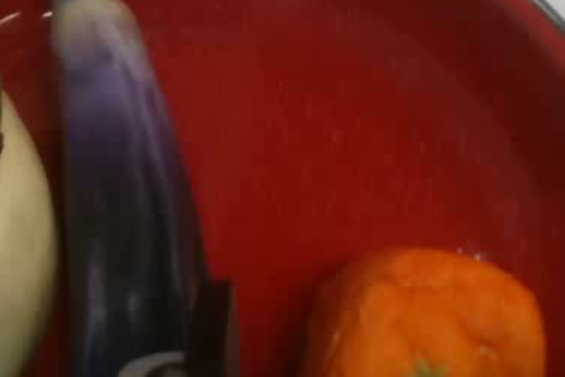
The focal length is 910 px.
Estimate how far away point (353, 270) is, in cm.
21.6
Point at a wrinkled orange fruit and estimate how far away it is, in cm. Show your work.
Position in the image: (425, 344)
Edges: (305, 350), (544, 350)
Span in pixels = 544 - 305 = 239 px
Physical span ≈ 5.4 cm
Depth = focal length × physical span / span in pixels = 910 × 5.4 / 239 = 20.6 cm
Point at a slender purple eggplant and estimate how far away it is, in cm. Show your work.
Position in the image: (134, 248)
Edges: (65, 173), (182, 166)
Span in pixels = √((182 - 65)² + (173 - 166)²) = 117 px
Physical span ≈ 2.9 cm
Depth = focal length × physical span / span in pixels = 910 × 2.9 / 117 = 22.6 cm
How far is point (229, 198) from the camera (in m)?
0.252
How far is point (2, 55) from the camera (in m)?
0.260
